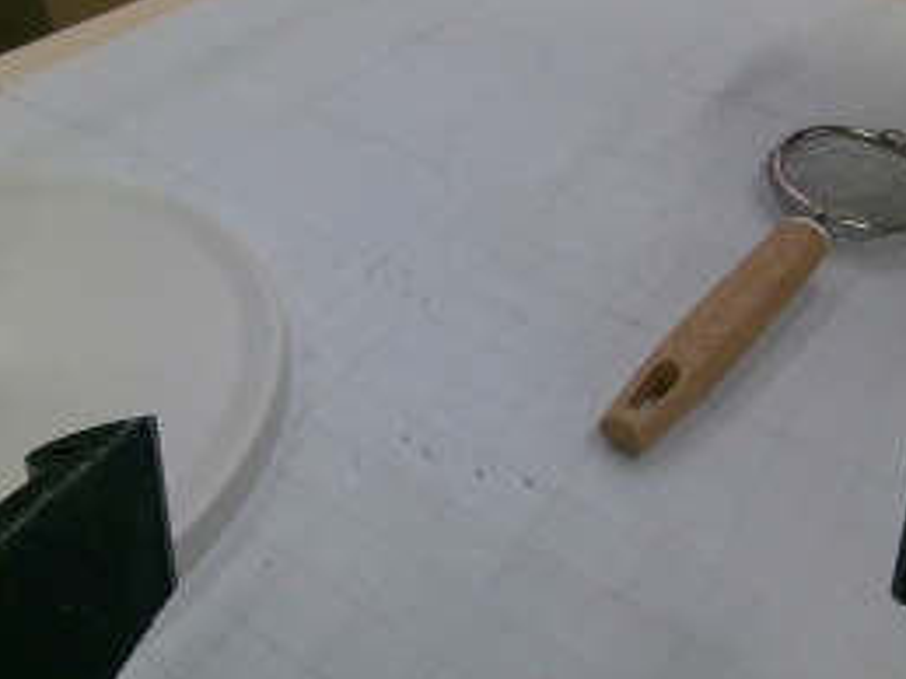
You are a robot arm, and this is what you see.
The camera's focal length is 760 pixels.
Prompt: the wooden handle how wide
Response: Around 0.020 meters.

Prompt: At what distance from the camera does the wooden handle appear?
Response: Around 0.241 meters.

